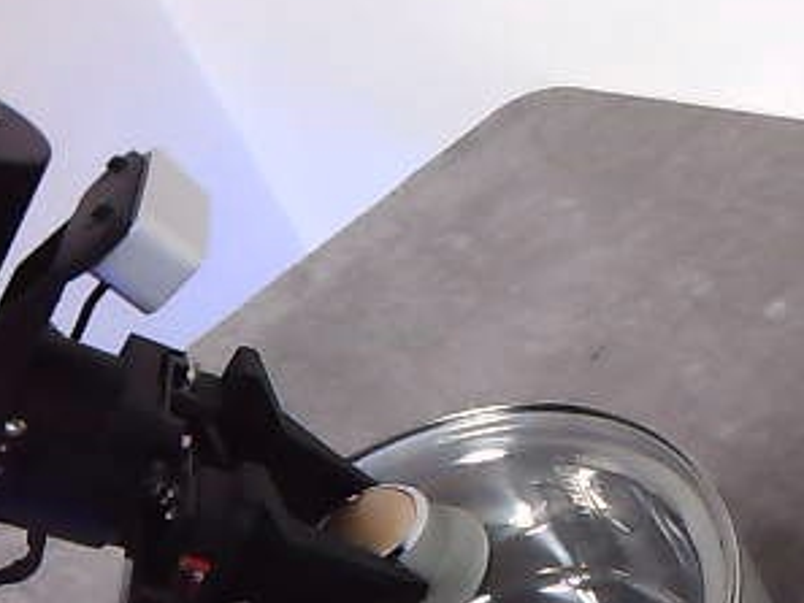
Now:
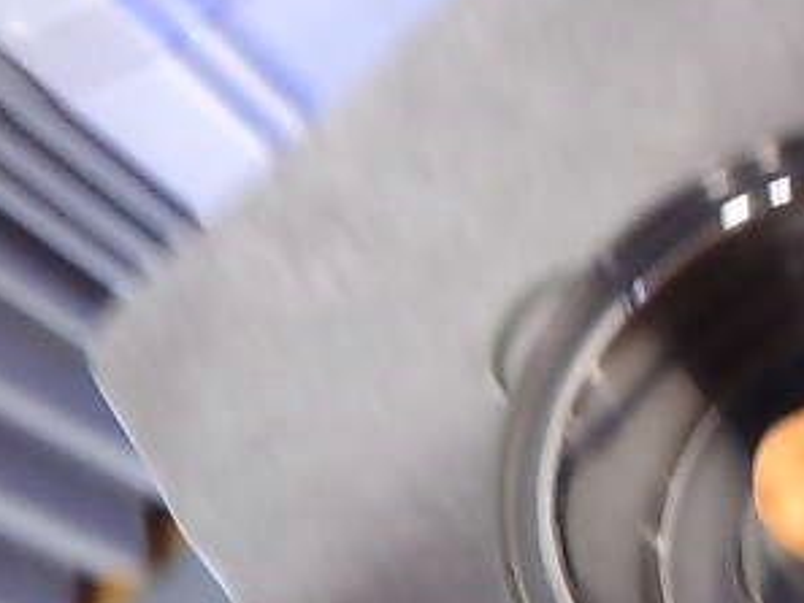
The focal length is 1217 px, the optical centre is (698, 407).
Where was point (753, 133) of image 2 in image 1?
hidden
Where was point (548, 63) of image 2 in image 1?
hidden
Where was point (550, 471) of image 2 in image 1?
out of view
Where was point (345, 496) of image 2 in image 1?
out of view
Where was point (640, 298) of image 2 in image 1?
hidden
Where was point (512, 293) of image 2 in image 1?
out of view
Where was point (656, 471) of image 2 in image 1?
out of view
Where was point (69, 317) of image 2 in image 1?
out of view
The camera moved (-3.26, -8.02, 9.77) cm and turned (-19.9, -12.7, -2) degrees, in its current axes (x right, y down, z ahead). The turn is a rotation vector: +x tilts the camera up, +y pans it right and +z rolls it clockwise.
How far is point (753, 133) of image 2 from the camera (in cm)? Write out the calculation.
Same point in image 1: hidden, so can't triangulate
Depth by eye ≈ 63.9 cm
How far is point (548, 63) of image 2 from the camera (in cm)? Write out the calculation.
Same point in image 1: hidden, so can't triangulate
Depth by eye ≈ 73.8 cm
